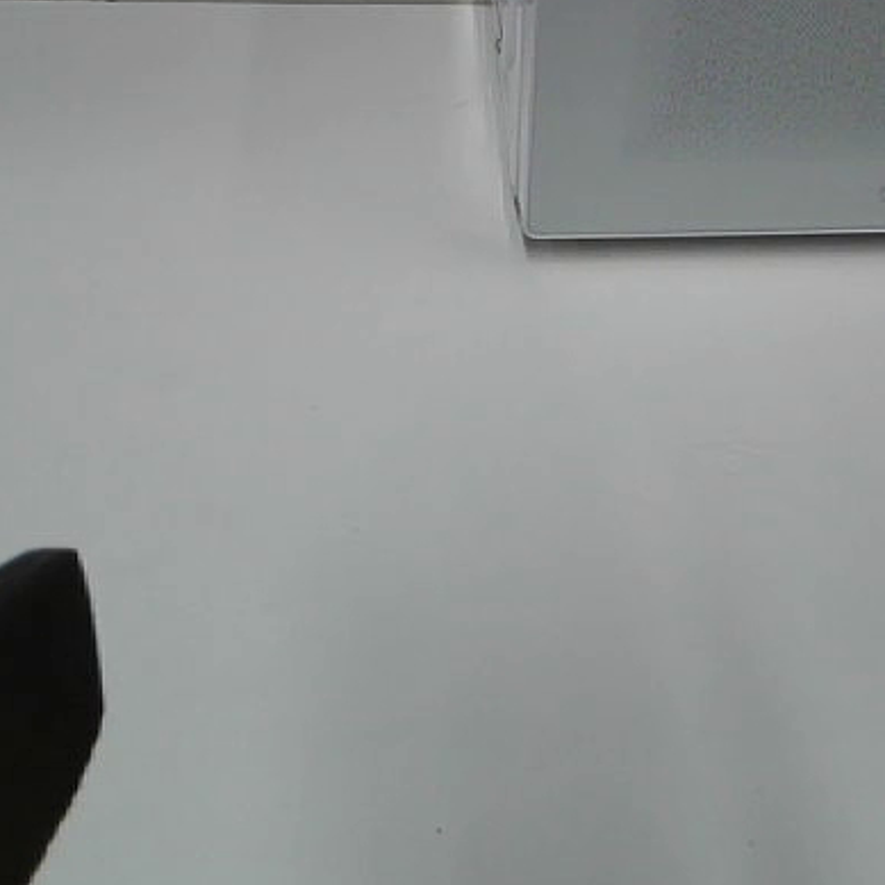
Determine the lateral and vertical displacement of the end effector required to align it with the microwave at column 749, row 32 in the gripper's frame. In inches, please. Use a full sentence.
For a straight-on approach to the microwave, shift the end effector 3.3 inches to the right and 1.0 inches up.
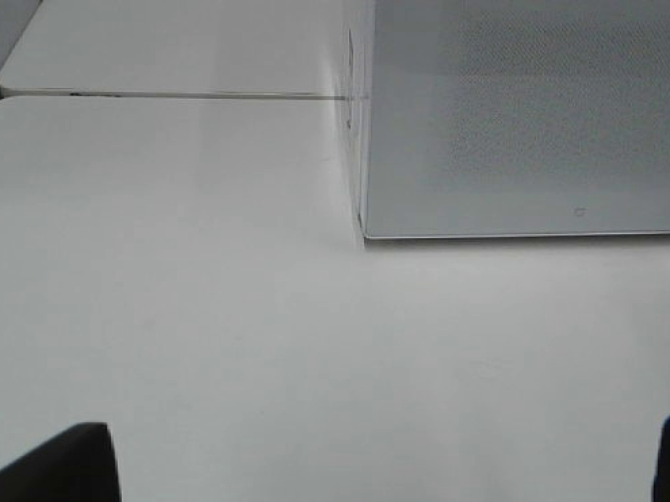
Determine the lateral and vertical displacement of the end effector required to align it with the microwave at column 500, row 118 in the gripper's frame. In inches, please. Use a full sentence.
For a straight-on approach to the microwave, shift the end effector 3.1 inches to the right and 0.9 inches up.
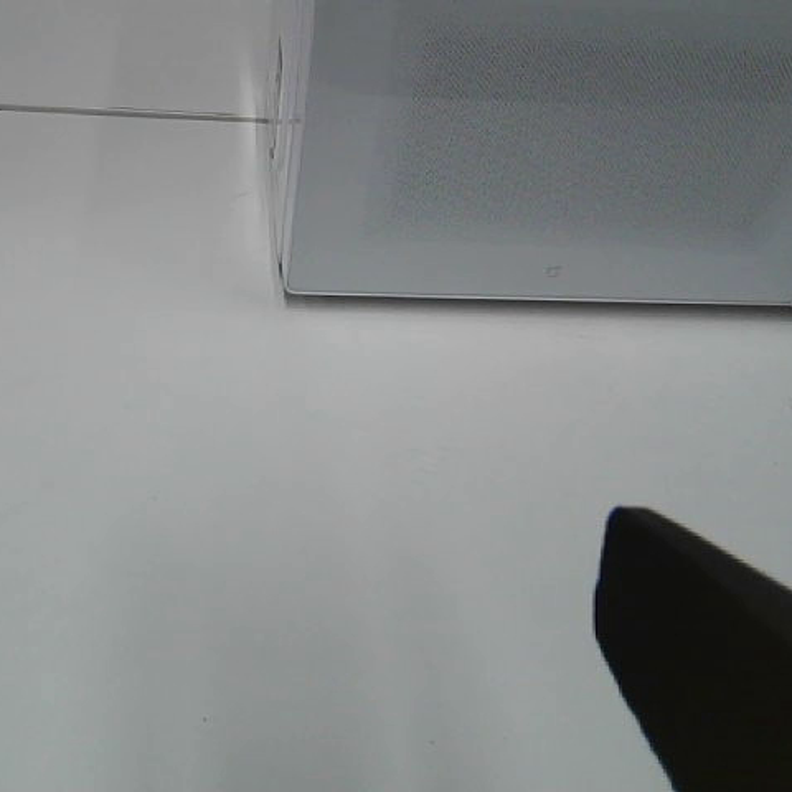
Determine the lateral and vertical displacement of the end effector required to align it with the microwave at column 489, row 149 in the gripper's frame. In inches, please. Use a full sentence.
For a straight-on approach to the microwave, shift the end effector 4.9 inches to the right and 0.8 inches up.
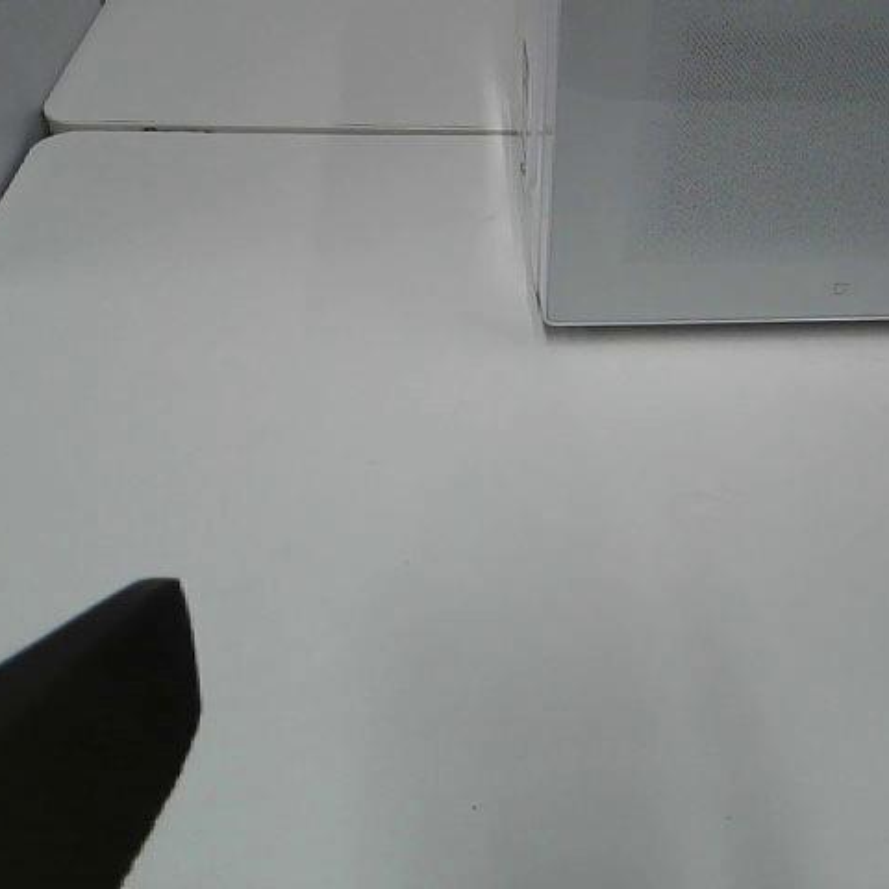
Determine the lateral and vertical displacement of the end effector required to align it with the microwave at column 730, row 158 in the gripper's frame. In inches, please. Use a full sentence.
For a straight-on approach to the microwave, shift the end effector 3.4 inches to the right and 1.0 inches up.
